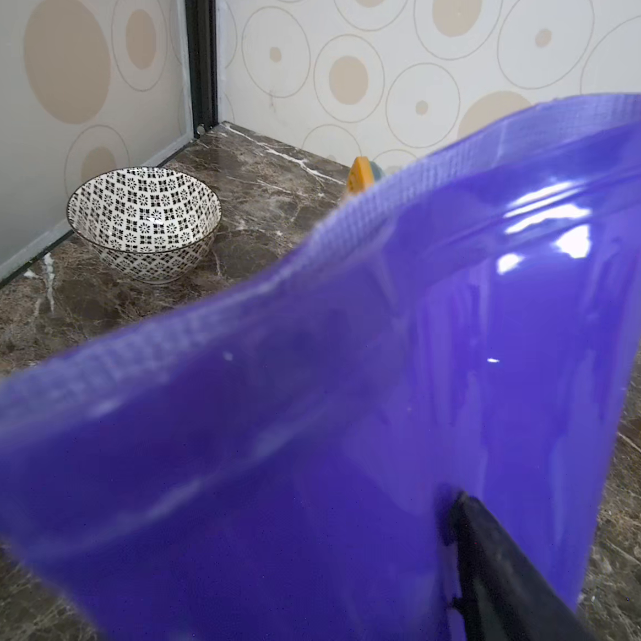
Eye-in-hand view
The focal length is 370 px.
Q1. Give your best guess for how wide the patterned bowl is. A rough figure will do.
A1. About 122mm, judging by the image.

